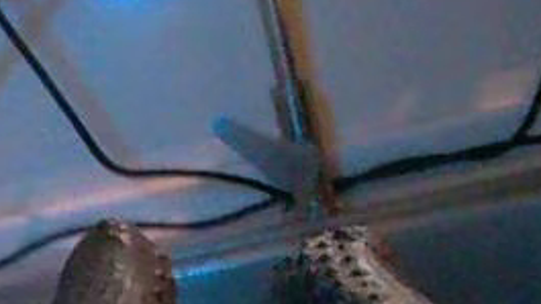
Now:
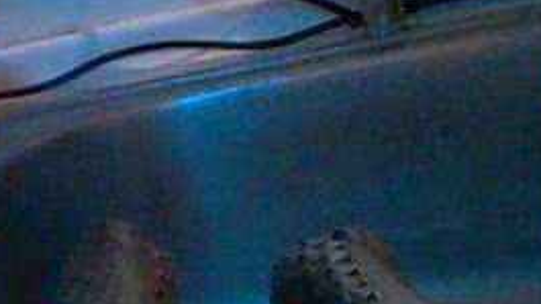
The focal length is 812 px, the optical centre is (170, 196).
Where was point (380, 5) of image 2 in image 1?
[309, 186]
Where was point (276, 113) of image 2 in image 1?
[214, 297]
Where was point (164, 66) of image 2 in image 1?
hidden
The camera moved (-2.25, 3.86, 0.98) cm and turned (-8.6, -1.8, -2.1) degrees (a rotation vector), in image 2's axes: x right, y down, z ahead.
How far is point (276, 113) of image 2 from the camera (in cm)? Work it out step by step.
Match in image 1: (214, 297)
Lens distortion: small
Without the rotation = (214, 297) rotated by (8.6, 1.8, 2.1) degrees = (238, 177)
Disparity in y = 177 − 113 = 64 px
Pixels from centre = 177 − 196 = -19 px
Depth = (focal length × move down − pixels from centre × move ahead) ÷ disparity = (812 × 3.86 − (-19) × 0.98) ÷ 64 = (3134.32 − (-18.62)) ÷ 64 = 3152.94 ÷ 64 = 49.3 cm
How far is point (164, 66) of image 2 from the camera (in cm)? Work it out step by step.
Match in image 1: hidden, so can't triangulate
Depth by eye ≈ 56.6 cm
